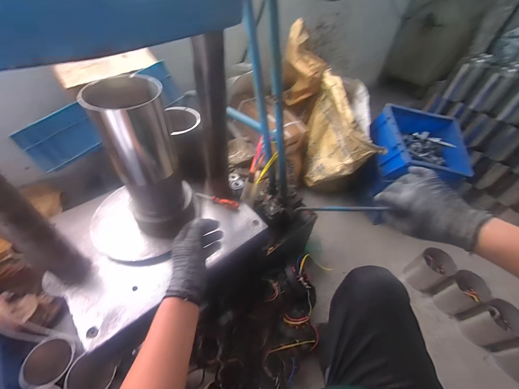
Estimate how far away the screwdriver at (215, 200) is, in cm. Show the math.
Edge pixels: (196, 195), (239, 204)
Physical size parallel to the image plane: about 12.6 cm
Apparent size = sqrt((239 - 196)^2 + (204 - 195)^2) = 44 px
Focal length: about 240 px
Distance from the camera = focal length * physical size / apparent size = 240 * 12.6 / 44 = 68.7 cm
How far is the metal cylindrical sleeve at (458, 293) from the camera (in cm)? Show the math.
Edge pixels: (444, 313), (481, 278)
Physical size parallel to the image plane: about 20.5 cm
Apparent size = sqrt((481 - 444)^2 + (313 - 278)^2) = 51 px
Distance from the camera = focal length * physical size / apparent size = 240 * 20.5 / 51 = 96.5 cm
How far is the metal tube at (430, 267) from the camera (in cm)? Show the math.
Edge pixels: (411, 286), (449, 255)
Physical size parallel to the image plane: about 21.1 cm
Apparent size = sqrt((449 - 411)^2 + (286 - 255)^2) = 49 px
Distance from the camera = focal length * physical size / apparent size = 240 * 21.1 / 49 = 103.3 cm
